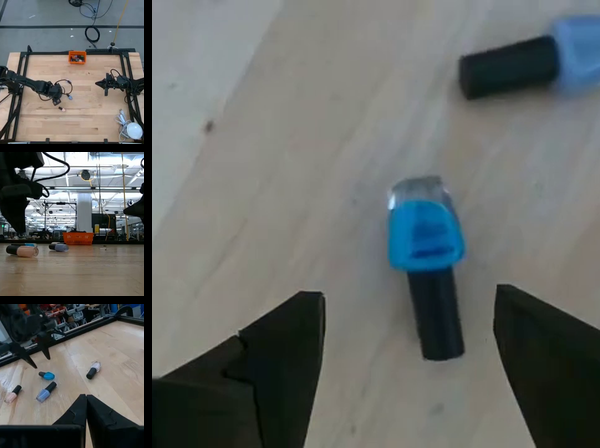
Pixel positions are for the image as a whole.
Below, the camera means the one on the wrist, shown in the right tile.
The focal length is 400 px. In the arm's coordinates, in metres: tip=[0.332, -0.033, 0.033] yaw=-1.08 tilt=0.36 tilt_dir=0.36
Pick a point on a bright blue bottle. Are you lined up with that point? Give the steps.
Bright blue bottle: pixel (426, 253)
Going straight down, the gripper lands at: (391, 278)
Gap right in the image ~ 0.010 m
Gap up in the image ~ 0.010 m
Image right, in the arm's axes = (cos(yaw), sin(yaw)) = (cos(-1.08), sin(-1.08)) = (0.471, -0.882)
Image up, in the arm's axes = (-sin(yaw), cos(yaw)) = (0.882, 0.471)
Move = gap right * image right + gap up * image up = 0.010 * (0.471, -0.882) + 0.010 * (0.882, 0.471) = (0.014, -0.004) m
Target = tip + move = (0.332, -0.033) + (0.014, -0.004) = (0.346, -0.037) m
Length of the move = sqrt(0.014**2 + (-0.004)**2) = 0.015 m
Lined up (within 0.02 m)? 0.015 < 0.02, so yes
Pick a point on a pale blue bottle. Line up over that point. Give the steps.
Pale blue bottle: pixel (554, 61)
Going straight down, the gripper lands at: (391, 278)
Gap right in the image ~ 0.054 m
Gap up in the image ~ 0.076 m
Image right, in the arm's axes = (cos(yaw), sin(yaw)) = (cos(-1.08), sin(-1.08)) = (0.471, -0.882)
Image up, in the arm's axes = (-sin(yaw), cos(yaw)) = (0.882, 0.471)
Move = gap right * image right + gap up * image up = 0.054 * (0.471, -0.882) + 0.076 * (0.882, 0.471) = (0.092, -0.012) m
Target = tip + move = (0.332, -0.033) + (0.092, -0.012) = (0.424, -0.045) m
Length of the move = sqrt(0.092**2 + (-0.012)**2) = 0.093 m
Lined up already (within 0.02 m)? 0.093 >= 0.02, so no
